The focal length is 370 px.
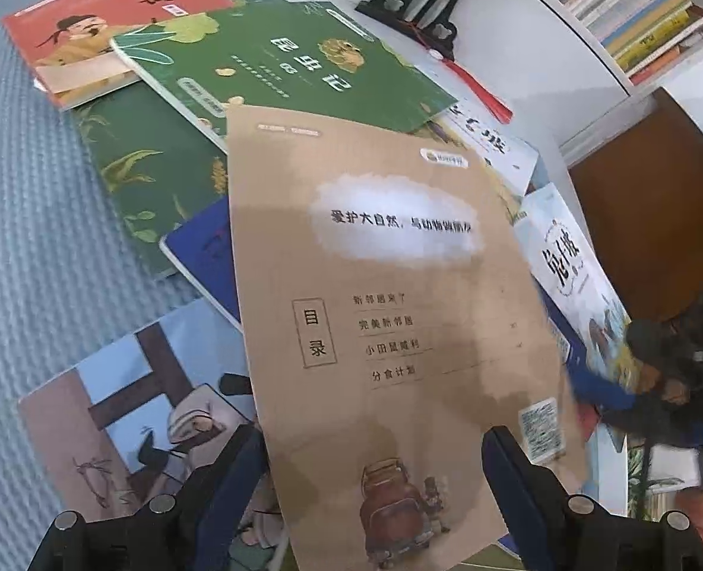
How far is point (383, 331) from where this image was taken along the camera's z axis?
0.148 m

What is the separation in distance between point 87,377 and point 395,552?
12.9 cm

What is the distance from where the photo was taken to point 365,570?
0.339 feet

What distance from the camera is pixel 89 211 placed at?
4.88 inches

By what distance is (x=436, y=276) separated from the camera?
0.173 metres

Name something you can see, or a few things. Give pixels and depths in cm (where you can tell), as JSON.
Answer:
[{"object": "green book", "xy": [287, 63], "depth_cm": 20.9}, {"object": "bookshelf", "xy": [631, 3]}, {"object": "cartoon cover", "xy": [138, 414], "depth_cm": 10.2}, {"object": "tan paperback", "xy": [388, 325], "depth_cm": 15.0}, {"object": "white book", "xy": [572, 270], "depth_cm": 28.4}]

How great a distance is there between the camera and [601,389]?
17.5cm

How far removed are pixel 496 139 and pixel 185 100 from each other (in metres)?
0.289

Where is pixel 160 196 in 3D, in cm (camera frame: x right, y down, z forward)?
(-8.2, -4.0, 13.9)

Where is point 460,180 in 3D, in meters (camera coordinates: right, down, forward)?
(0.067, -0.067, 0.217)

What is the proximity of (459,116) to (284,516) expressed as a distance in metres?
0.338

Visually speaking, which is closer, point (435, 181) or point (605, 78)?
point (435, 181)

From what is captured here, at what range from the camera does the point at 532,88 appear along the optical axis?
0.470 m

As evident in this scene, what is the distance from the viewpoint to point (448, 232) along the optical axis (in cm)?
19.1

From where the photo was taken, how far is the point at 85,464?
0.085 meters

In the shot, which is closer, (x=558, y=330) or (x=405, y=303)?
(x=405, y=303)

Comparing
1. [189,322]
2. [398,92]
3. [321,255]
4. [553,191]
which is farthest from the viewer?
[553,191]

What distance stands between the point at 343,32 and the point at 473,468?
1.081ft
